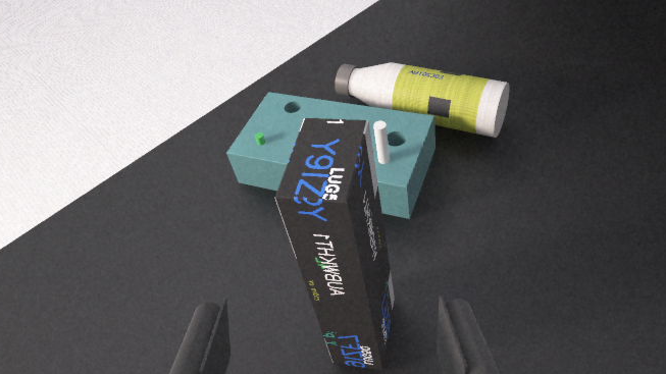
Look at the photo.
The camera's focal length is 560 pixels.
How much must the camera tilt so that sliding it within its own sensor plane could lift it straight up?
48°
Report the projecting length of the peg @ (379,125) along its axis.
4 centimetres
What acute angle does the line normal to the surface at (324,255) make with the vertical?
90°
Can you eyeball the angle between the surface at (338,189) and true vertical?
90°
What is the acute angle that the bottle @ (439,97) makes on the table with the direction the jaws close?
27°
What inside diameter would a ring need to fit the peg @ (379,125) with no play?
1 centimetre
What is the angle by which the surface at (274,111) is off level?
0°
